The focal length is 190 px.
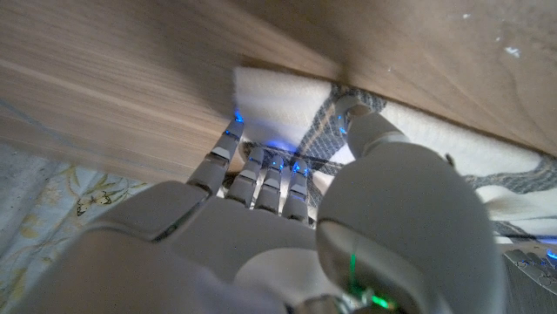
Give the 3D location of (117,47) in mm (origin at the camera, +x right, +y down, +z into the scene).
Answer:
(-113, -74, 132)

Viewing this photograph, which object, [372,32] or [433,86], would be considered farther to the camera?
[433,86]

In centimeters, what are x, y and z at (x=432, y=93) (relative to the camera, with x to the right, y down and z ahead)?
(9.2, -4.0, 11.8)

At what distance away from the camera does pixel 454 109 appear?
0.412 feet

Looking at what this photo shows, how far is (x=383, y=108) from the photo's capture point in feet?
0.407

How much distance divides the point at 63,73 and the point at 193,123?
0.109m

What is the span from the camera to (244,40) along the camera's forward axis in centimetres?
11.0

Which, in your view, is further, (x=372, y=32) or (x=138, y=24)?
(x=138, y=24)

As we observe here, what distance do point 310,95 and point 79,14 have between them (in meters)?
0.144

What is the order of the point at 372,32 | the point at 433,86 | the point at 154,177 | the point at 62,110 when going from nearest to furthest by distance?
1. the point at 372,32
2. the point at 433,86
3. the point at 62,110
4. the point at 154,177

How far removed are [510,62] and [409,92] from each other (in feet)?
0.136

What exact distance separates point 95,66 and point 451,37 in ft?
0.776

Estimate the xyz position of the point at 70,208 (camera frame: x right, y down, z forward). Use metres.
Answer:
(-0.607, 0.117, 0.553)

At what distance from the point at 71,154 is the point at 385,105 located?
2.108 ft

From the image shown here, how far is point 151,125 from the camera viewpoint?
0.232 meters

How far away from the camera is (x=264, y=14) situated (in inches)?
3.76

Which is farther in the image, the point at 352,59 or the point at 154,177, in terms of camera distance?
the point at 154,177

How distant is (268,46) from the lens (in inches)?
4.35

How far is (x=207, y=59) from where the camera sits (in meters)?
0.128

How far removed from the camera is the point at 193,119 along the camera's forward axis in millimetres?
201

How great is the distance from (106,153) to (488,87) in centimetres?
54.3

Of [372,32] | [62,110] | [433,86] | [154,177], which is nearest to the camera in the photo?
[372,32]

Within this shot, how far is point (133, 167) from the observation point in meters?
0.449
